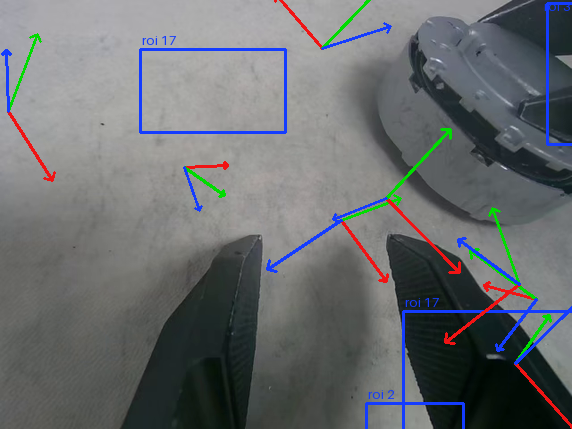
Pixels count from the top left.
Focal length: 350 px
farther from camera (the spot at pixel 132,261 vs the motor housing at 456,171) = motor housing at 456,171
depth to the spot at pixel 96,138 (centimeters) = 11
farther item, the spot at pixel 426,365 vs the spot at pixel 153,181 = spot at pixel 153,181
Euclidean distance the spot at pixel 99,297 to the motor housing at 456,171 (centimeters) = 12
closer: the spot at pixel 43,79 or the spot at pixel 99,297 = spot at pixel 99,297
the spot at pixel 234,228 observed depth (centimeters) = 11
